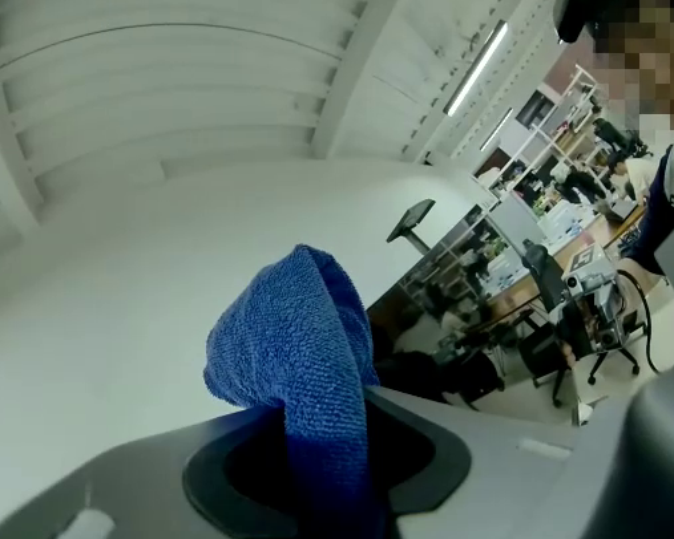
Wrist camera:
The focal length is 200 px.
* **which nearer point (201, 142) vs point (414, 186):** point (201, 142)
* **camera distance point (371, 153) minus point (317, 170):** 0.78 metres
* **distance from camera to point (480, 137):** 3.95 metres
* **camera range to point (446, 215):** 1.82 metres
* **point (446, 215) to point (480, 137) dist:** 4.23 metres
* **estimated depth of point (375, 173):** 1.76 metres
* **distance point (317, 170) to point (371, 153):** 1.13 metres
